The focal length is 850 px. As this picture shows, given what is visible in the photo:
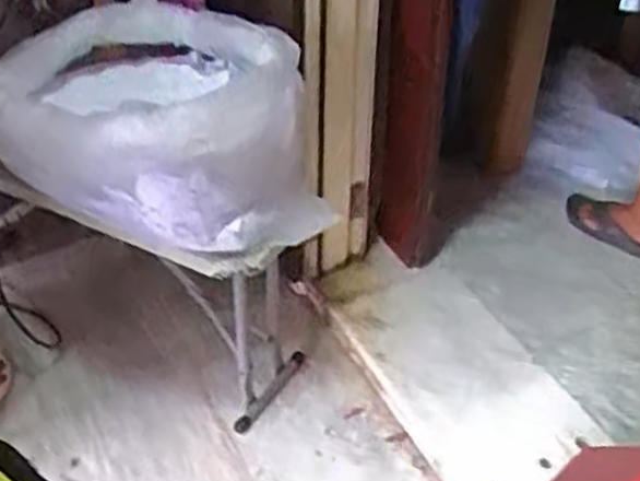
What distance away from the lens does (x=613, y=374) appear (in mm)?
1639

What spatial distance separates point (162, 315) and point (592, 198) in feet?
3.983

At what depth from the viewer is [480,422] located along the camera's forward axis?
1.539 metres

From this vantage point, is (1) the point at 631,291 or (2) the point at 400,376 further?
(1) the point at 631,291

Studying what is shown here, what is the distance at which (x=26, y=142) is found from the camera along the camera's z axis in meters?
1.385

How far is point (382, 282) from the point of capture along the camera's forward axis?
1.793 metres

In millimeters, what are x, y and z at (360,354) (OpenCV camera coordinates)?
(81, 226, 1684)

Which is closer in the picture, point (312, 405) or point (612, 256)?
point (312, 405)

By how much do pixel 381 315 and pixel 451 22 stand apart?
2.356 ft

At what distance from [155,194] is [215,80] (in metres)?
0.290

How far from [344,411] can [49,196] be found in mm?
668

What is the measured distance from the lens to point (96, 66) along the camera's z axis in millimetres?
1580

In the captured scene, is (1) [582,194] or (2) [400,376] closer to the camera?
(2) [400,376]

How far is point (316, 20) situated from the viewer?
4.842ft

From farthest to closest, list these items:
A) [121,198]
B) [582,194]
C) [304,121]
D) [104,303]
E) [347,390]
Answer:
[582,194], [104,303], [347,390], [304,121], [121,198]

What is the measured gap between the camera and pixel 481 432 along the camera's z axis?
60.26 inches

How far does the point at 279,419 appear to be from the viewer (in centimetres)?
158.4

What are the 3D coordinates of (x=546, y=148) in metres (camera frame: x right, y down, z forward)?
(0.571, -0.233, 2.149)

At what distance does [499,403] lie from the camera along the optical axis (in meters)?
1.563

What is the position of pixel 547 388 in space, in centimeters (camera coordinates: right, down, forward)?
(42.2, 27.4, 157.2)

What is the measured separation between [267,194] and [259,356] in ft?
1.053

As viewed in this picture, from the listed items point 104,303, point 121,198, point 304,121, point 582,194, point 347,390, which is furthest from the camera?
point 582,194

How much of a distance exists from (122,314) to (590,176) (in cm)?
123.3
